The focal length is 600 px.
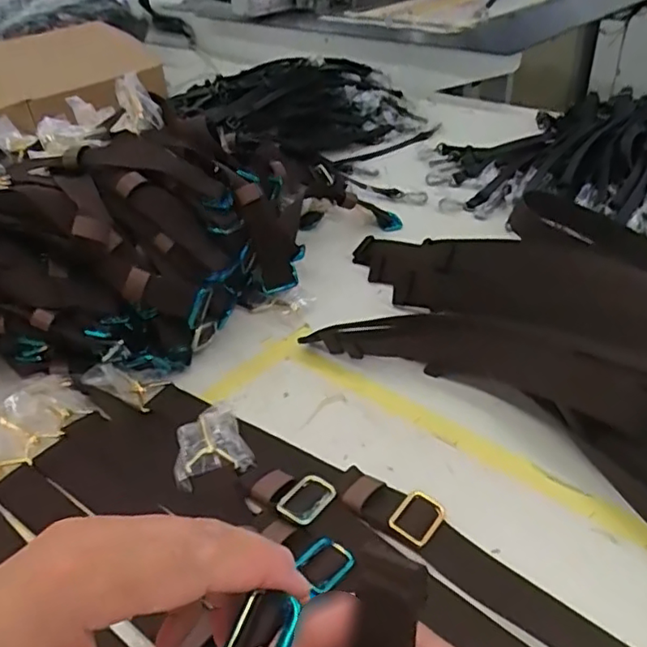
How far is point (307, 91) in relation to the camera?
3.527 feet

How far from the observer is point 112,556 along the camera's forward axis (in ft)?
0.76

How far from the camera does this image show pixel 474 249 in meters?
0.69

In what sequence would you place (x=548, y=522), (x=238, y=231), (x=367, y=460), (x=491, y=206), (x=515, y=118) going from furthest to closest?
1. (x=515, y=118)
2. (x=491, y=206)
3. (x=238, y=231)
4. (x=367, y=460)
5. (x=548, y=522)

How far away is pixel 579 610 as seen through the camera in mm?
400

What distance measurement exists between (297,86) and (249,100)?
0.10 m

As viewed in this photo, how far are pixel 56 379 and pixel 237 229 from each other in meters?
0.24

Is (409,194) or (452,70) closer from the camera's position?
(409,194)

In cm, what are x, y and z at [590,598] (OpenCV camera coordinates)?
(18.2, 18.7, 40.5)

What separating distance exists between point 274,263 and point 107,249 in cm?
24.6

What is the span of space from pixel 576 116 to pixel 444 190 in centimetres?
26.6

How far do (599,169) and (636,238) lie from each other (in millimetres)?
128

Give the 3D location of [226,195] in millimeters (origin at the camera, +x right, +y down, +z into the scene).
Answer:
(-107, -141, 656)

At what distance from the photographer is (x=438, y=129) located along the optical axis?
45.17 inches

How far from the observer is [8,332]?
583 millimetres

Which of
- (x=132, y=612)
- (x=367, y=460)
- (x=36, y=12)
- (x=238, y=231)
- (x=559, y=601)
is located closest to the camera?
(x=132, y=612)

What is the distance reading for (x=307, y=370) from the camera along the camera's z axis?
2.025 ft

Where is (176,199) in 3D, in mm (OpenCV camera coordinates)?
(-159, -135, 644)

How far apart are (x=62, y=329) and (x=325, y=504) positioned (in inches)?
12.60

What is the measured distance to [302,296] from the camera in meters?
0.70

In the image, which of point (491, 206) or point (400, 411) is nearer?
point (400, 411)

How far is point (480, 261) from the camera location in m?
0.67

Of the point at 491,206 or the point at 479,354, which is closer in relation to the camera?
the point at 479,354
